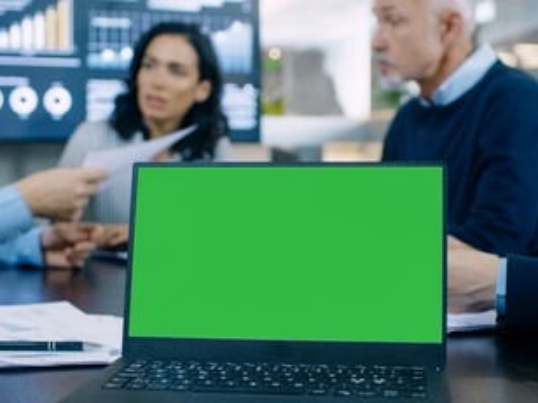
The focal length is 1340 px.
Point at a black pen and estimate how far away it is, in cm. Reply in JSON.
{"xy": [34, 346], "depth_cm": 131.2}
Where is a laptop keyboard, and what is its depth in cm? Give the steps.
Pixel: (271, 377)
Opposite edges: (114, 377), (425, 381)
Size in the image = √((425 − 114)² + (381 − 377)²) = 311 px
Physical size ≈ 27.0 cm
Depth = focal length × physical size / size in the image = 1340 × 27.0 / 311 = 116.3 cm
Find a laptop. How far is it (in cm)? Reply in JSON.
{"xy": [280, 299], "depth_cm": 124.4}
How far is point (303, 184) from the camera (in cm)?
125.6
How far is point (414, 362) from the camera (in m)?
1.22
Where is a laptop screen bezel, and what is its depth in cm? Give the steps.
Pixel: (283, 348)
Opposite edges: (126, 295), (444, 306)
Size in the image = √((444 − 126)² + (306 − 295)²) = 318 px
Physical size ≈ 29.1 cm
Depth = focal length × physical size / size in the image = 1340 × 29.1 / 318 = 122.6 cm
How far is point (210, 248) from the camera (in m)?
1.26
